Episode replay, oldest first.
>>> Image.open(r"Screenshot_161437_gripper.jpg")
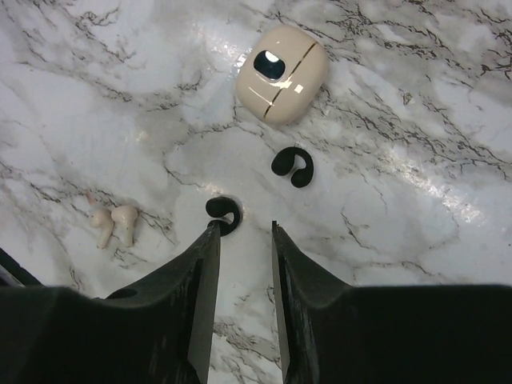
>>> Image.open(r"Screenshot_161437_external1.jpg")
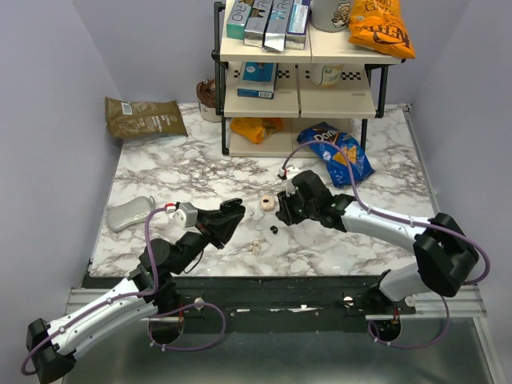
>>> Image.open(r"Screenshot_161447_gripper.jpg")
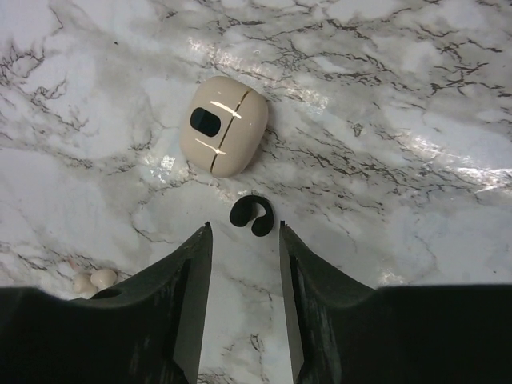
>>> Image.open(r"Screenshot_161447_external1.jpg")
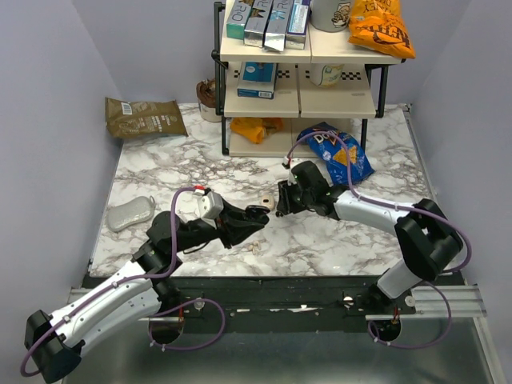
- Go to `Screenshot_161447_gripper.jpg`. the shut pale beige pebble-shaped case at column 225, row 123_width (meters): 0.04
